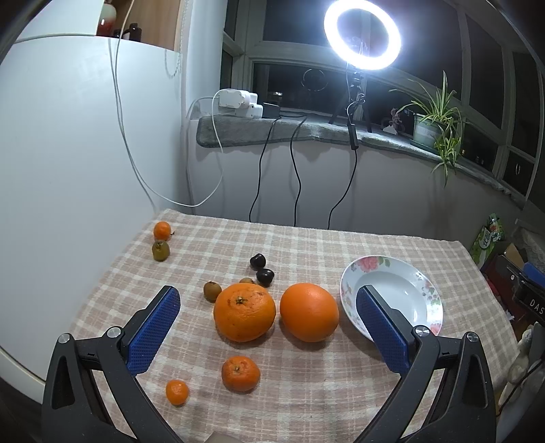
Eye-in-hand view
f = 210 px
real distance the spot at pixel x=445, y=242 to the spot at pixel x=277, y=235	47 cm
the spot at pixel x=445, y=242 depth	42 cm
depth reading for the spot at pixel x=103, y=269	28 cm
